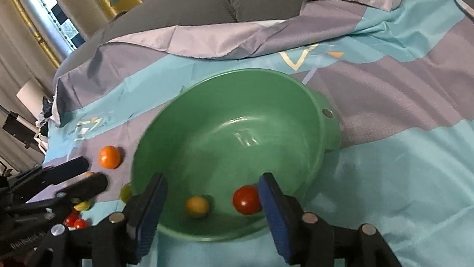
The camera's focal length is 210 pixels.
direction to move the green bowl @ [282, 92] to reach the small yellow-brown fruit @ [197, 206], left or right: left
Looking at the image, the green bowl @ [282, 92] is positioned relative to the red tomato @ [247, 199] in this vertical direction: up.
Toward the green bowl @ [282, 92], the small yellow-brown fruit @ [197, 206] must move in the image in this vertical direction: up.
